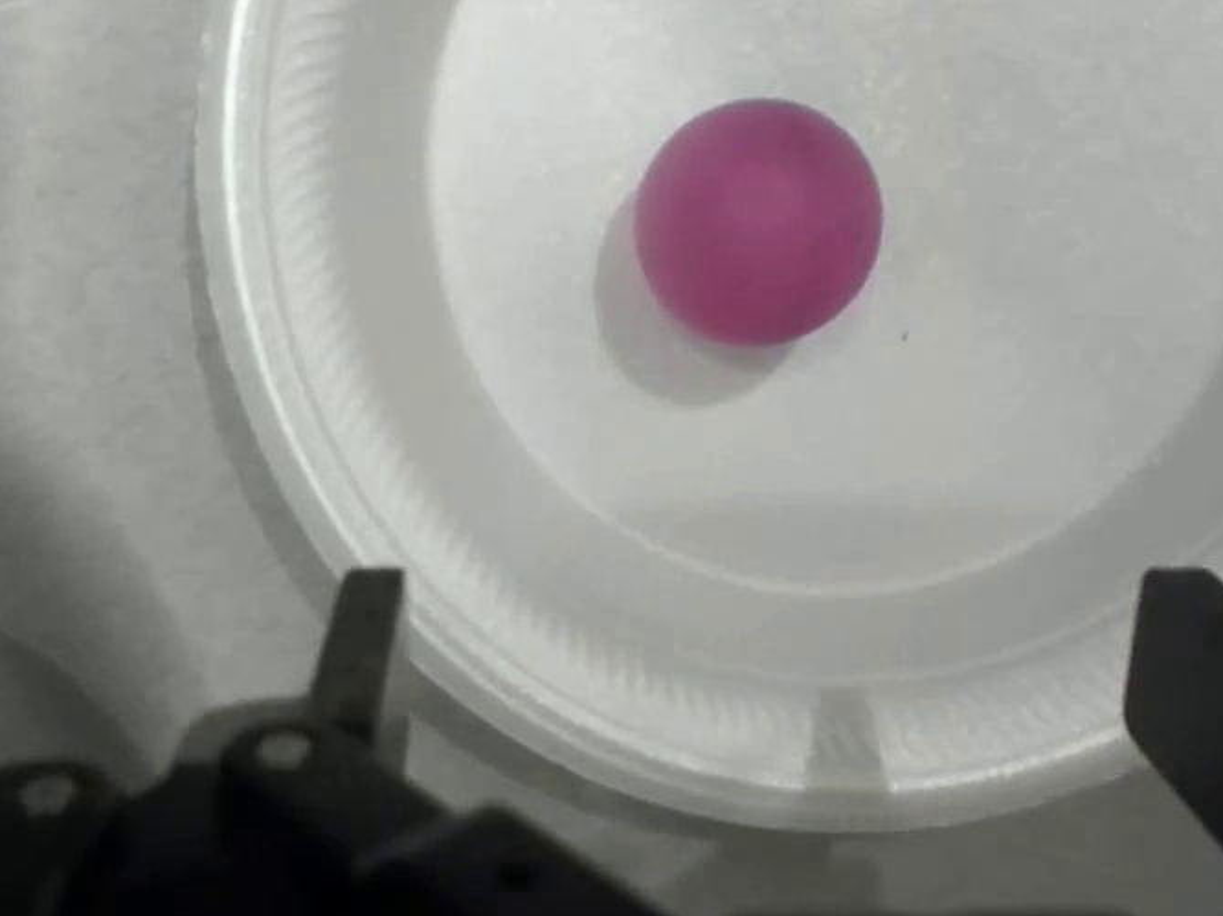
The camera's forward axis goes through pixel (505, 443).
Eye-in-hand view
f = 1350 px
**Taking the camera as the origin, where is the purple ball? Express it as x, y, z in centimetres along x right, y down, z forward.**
[3.8, -3.7, 20.3]

